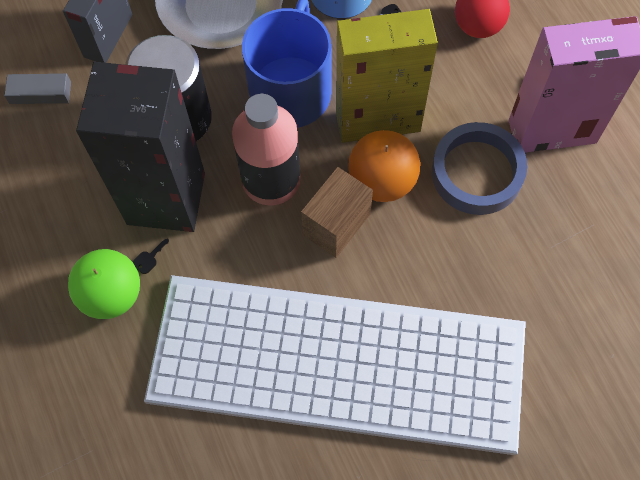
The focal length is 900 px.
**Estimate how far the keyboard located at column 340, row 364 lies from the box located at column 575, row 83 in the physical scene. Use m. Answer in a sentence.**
My estimate is 0.348 meters.

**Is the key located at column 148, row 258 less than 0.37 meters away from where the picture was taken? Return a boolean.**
false

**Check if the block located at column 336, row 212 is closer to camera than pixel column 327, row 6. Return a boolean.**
true

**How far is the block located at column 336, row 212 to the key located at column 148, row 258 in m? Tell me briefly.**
Estimated: 0.204 meters.

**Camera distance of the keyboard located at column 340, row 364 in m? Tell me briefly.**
About 0.870 meters.

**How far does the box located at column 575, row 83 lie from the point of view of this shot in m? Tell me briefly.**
0.847 meters from the camera.

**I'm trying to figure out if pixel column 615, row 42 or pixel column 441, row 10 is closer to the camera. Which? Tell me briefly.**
Pixel column 615, row 42.

